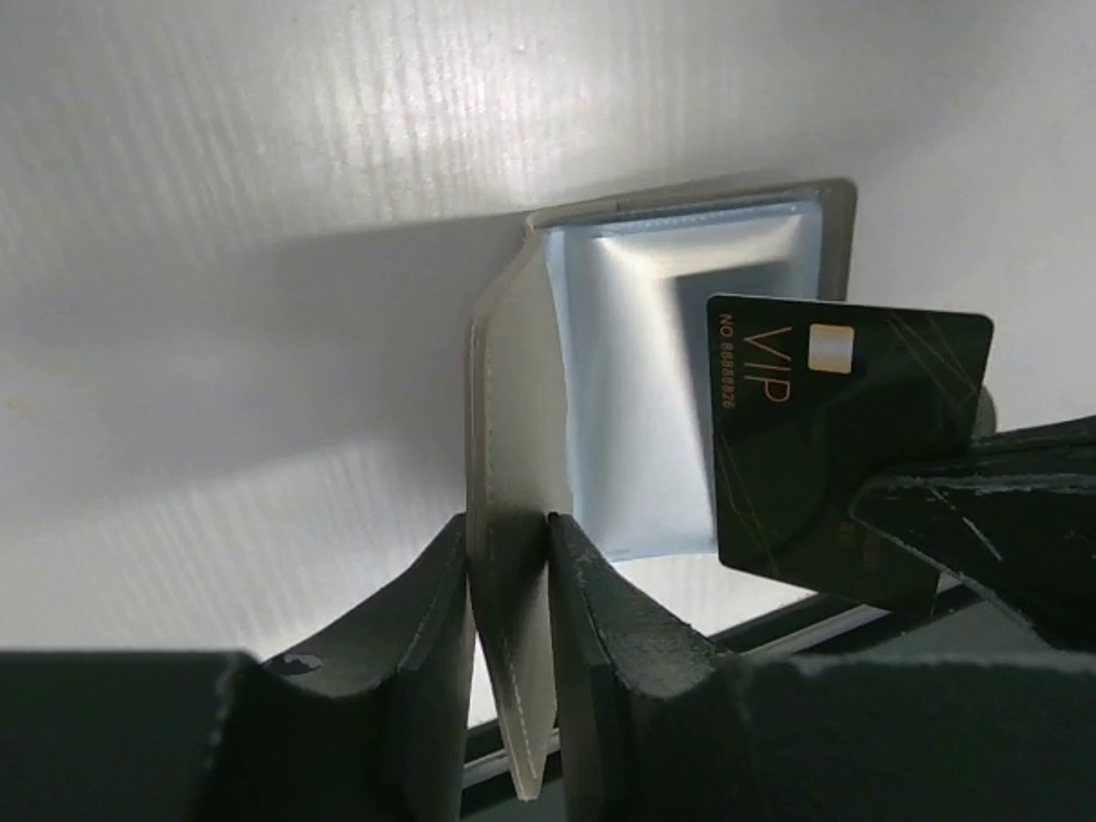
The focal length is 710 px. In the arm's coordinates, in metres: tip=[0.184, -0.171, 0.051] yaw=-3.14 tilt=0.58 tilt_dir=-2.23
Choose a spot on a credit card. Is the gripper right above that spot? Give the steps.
Credit card: pixel (844, 445)
Going straight down, the gripper lands at: (503, 530)
Offset right in the picture ≈ 0.087 m
Offset up in the picture ≈ 0.007 m
Picture right, in the arm's axes = (cos(yaw), sin(yaw)) = (cos(-3.14), sin(-3.14)) = (-1.000, -0.002)
Picture up, in the arm's axes = (-sin(yaw), cos(yaw)) = (0.002, -1.000)
Move = offset right × picture right + offset up × picture up = 0.087 × (-1.000, -0.002) + 0.007 × (0.002, -1.000) = (-0.087, -0.007) m
Goal = tip + move = (0.184, -0.171) + (-0.087, -0.007) = (0.097, -0.178) m
Length of the move = √((-0.087)² + (-0.007)²) = 0.087 m
Lined up (within 0.02 m)? 0.087 ≥ 0.02, so no
